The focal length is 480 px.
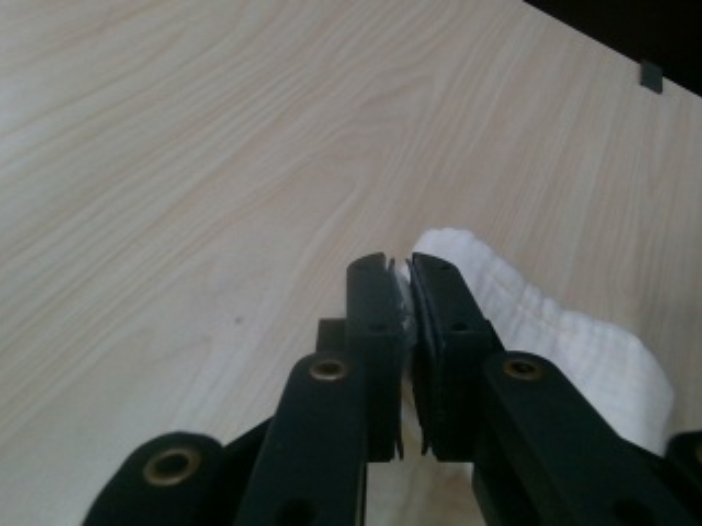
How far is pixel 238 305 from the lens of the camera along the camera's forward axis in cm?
20.0

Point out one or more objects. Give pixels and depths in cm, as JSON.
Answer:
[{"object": "towel", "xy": [547, 334], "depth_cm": 21.2}]

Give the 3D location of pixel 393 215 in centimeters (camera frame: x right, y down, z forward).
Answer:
(2.3, -2.5, 25.2)

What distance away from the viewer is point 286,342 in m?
0.197

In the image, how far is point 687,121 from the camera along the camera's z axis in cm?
39.6

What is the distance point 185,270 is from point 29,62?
14.9 centimetres

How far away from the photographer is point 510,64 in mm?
373

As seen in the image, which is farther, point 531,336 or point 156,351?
point 531,336

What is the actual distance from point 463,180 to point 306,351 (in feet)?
0.486

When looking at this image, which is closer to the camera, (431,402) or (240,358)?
(431,402)

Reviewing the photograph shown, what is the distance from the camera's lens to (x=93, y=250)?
197mm

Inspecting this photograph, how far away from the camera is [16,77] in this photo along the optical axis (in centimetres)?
23.7

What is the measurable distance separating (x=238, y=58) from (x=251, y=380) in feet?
0.666

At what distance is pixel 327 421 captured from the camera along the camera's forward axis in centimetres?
6.0

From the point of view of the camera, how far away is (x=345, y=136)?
0.276 meters

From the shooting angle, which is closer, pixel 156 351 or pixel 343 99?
pixel 156 351

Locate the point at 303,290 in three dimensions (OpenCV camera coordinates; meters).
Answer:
(-0.021, 0.012, 0.212)

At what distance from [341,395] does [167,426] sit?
0.416ft
